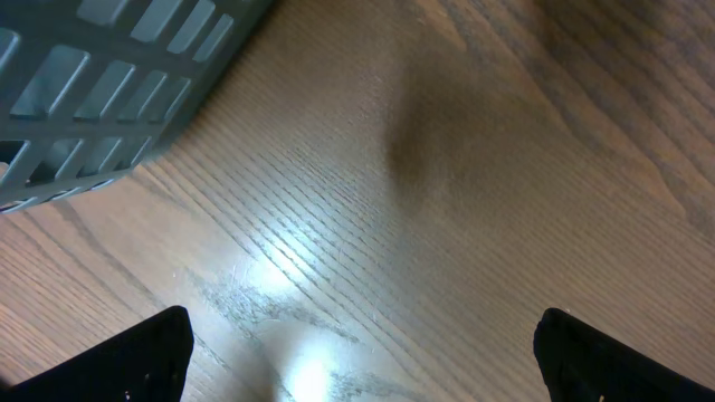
Query: Horizontal alignment with the grey basket located at <113, 63> requires moving which way, left or right?
A. left B. right
Result: A. left
Query: Please report the distance between the lens and the grey basket located at <113, 63>.
A. 0.197 m B. 0.481 m C. 0.127 m D. 0.308 m
Result: C. 0.127 m
